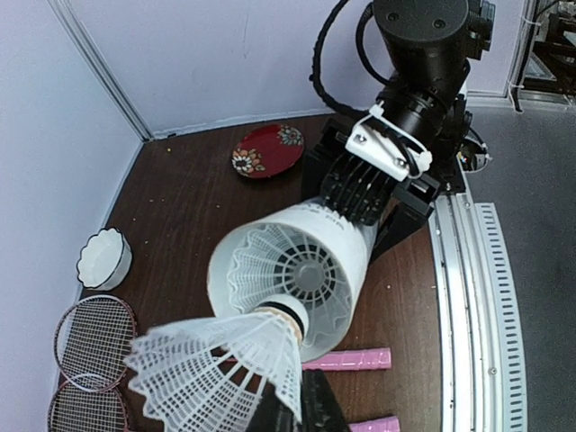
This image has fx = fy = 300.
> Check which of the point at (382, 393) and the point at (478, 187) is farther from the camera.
the point at (478, 187)
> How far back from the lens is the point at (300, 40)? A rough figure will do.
574 millimeters
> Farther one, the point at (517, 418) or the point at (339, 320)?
the point at (517, 418)
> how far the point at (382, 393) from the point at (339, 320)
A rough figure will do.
310 millimeters
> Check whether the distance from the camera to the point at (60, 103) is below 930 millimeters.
yes
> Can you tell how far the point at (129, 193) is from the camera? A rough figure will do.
680 millimeters
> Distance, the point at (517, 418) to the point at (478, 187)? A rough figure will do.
388 millimeters
